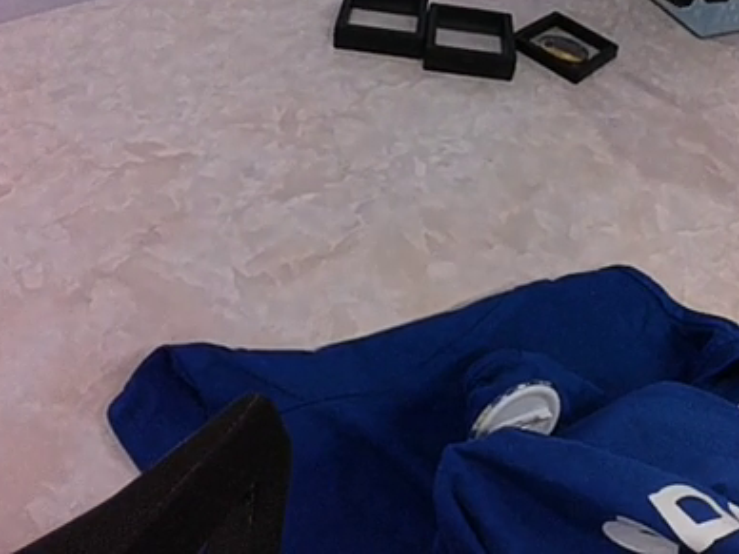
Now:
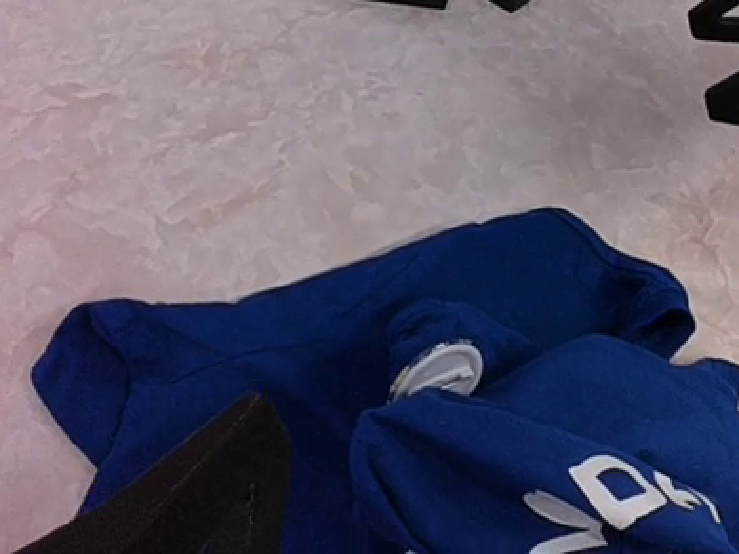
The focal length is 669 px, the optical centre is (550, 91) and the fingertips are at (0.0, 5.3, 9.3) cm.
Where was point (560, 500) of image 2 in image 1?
[640, 525]
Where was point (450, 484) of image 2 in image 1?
[531, 514]
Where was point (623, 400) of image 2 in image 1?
[695, 442]
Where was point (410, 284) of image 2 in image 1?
[485, 336]
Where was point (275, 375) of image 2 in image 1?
[355, 420]
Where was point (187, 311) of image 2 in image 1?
[266, 357]
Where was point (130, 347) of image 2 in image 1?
[210, 389]
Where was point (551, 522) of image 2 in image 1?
[630, 550]
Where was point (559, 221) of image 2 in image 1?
[628, 279]
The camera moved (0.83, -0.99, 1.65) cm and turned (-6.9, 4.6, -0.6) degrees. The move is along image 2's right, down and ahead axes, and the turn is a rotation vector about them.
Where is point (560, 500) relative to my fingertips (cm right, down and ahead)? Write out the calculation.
Same point in image 1: (640, 525)
Lens distortion: too large to triangulate
Estimated depth ~ 16.7 cm
Right of the camera ~ 0.3 cm
Down from the camera ~ 11.7 cm
Offset = (right, down, depth) - fingertips = (0.3, 11.7, 16.7) - (0.0, 5.3, 9.3) = (0.3, 6.4, 7.4) cm
Is that point where the fingertips would close? no
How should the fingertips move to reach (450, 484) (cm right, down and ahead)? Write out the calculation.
Same point in image 1: (531, 514)
Lens distortion: too large to triangulate
Estimated depth ~ 17.6 cm
Right of the camera ~ -3.0 cm
Down from the camera ~ 11.8 cm
Offset = (right, down, depth) - fingertips = (-3.0, 11.8, 17.6) - (0.0, 5.3, 9.3) = (-3.0, 6.5, 8.3) cm
Is that point where the fingertips would close? no
